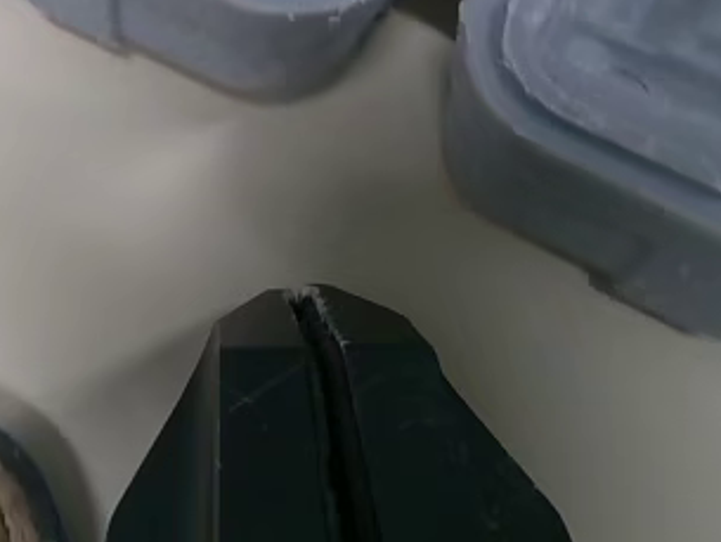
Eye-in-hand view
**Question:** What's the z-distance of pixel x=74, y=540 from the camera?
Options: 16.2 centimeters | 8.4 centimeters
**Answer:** 8.4 centimeters

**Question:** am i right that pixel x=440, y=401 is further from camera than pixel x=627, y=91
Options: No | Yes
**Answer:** No

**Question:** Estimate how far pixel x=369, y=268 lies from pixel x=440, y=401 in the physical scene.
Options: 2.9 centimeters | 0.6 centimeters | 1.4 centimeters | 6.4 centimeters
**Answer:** 2.9 centimeters

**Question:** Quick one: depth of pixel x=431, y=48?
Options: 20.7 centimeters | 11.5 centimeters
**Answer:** 11.5 centimeters

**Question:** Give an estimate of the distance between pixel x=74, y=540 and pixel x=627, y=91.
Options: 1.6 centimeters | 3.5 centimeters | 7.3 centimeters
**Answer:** 7.3 centimeters

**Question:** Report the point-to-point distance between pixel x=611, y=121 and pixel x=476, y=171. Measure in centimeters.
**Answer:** 1.4 centimeters

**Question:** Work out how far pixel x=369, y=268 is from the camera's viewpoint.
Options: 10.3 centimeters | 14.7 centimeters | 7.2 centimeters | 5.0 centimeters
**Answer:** 10.3 centimeters

